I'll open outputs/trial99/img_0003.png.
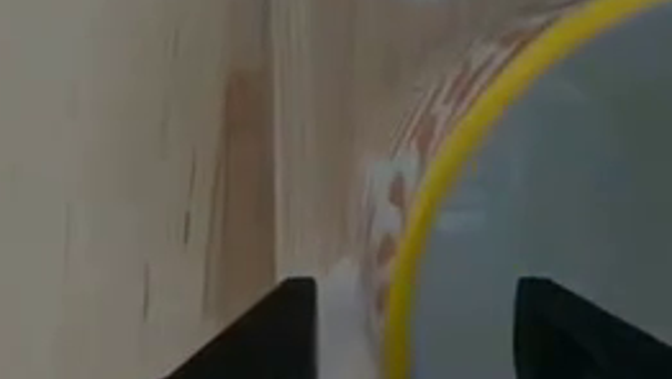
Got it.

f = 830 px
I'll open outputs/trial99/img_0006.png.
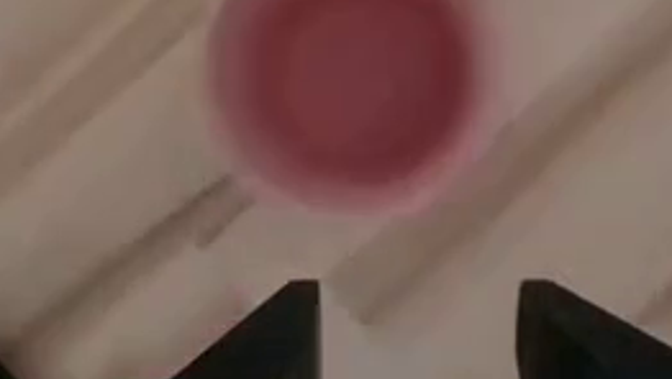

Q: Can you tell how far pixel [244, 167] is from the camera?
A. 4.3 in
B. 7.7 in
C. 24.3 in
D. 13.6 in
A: D.
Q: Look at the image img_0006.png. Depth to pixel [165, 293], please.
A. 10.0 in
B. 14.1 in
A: B.
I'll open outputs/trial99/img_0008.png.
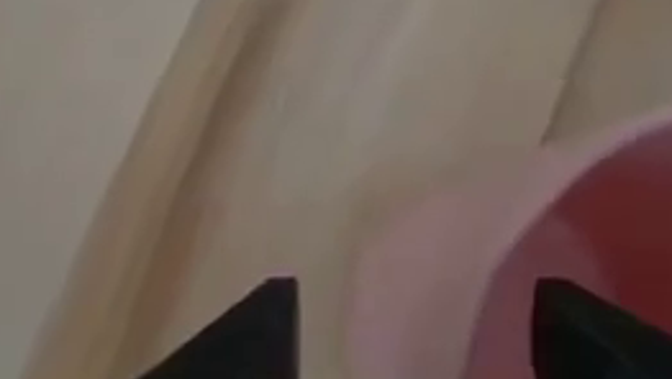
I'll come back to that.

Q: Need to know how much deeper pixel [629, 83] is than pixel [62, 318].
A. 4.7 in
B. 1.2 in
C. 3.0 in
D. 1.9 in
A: B.
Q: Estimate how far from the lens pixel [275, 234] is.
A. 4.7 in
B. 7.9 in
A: B.
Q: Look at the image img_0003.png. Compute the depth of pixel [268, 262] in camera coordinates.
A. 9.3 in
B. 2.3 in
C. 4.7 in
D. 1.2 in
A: A.
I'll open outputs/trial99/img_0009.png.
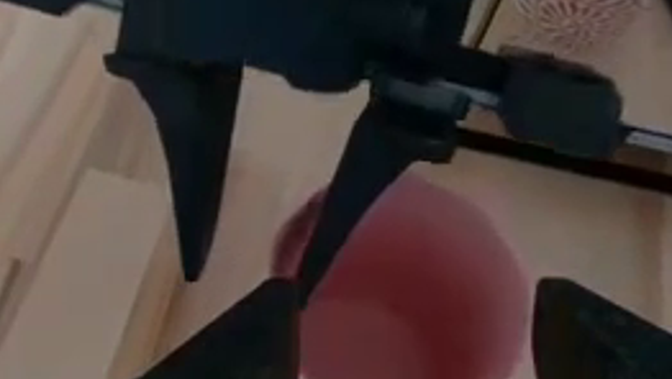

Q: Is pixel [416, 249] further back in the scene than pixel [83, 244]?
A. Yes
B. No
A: B.
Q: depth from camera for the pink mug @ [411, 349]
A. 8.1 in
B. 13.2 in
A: B.
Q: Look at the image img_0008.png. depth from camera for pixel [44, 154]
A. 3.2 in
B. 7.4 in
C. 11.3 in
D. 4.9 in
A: B.
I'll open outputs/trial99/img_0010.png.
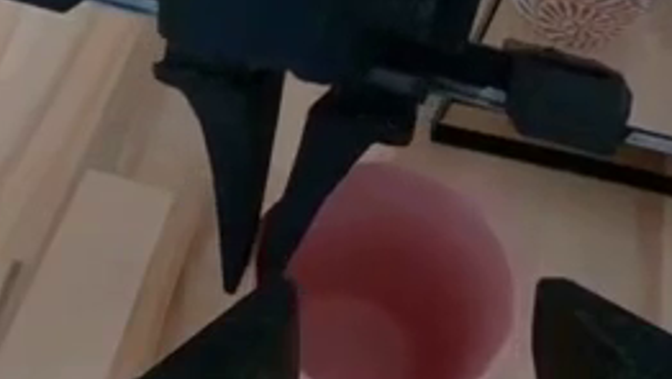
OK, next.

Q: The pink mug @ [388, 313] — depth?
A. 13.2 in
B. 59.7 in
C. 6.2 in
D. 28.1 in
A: A.
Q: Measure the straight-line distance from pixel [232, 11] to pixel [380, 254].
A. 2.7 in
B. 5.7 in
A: B.
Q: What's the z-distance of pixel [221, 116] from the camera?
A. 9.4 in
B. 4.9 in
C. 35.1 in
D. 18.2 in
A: A.
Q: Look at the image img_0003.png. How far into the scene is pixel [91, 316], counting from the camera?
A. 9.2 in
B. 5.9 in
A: A.
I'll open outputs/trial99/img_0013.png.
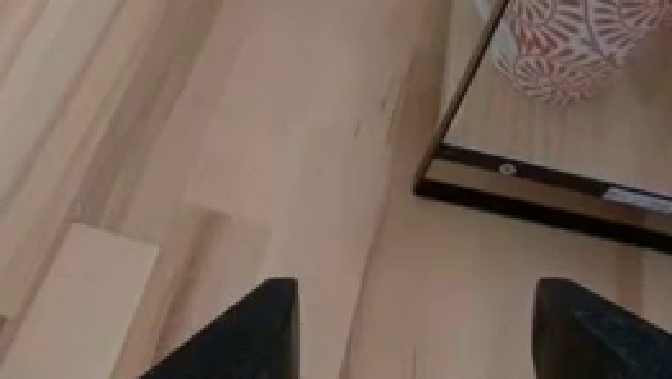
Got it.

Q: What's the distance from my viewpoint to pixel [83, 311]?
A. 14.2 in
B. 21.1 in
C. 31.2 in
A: A.
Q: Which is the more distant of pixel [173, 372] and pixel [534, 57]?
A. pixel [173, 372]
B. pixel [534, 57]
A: B.
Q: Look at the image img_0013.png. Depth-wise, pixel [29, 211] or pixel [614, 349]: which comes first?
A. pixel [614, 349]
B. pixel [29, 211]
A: A.
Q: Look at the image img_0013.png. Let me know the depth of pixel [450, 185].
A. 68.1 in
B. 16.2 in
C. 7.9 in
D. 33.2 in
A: B.
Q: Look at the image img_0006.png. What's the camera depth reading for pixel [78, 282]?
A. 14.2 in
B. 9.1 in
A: A.
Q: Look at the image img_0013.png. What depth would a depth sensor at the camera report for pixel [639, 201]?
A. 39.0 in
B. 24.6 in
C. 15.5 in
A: C.
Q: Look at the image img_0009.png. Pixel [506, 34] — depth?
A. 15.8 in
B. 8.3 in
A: A.
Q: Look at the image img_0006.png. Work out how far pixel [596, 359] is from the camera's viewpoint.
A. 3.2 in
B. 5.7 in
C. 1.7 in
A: A.
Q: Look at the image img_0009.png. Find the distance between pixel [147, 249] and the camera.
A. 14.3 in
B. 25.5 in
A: A.
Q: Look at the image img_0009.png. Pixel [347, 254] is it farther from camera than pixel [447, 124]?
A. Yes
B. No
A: A.
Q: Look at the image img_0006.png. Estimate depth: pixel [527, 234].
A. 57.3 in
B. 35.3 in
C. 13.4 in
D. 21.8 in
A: C.
